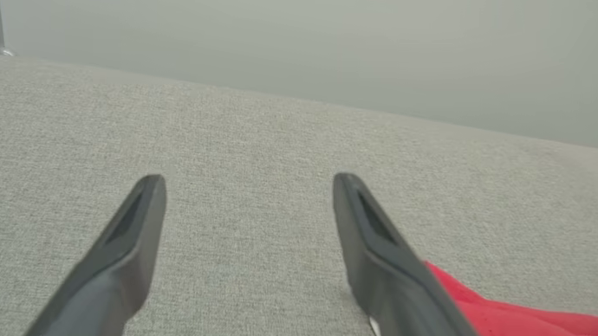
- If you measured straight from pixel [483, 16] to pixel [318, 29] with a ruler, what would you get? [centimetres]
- My estimate is 24.7 cm.
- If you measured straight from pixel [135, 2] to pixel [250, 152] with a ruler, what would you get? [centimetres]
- My estimate is 40.5 cm.
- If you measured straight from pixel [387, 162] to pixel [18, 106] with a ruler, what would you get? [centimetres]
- My estimate is 30.5 cm.
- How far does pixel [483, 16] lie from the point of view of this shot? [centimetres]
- 67.7 cm.
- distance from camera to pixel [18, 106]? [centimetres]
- 30.3 cm, roughly.
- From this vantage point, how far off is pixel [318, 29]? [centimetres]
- Maybe 65.3 cm.
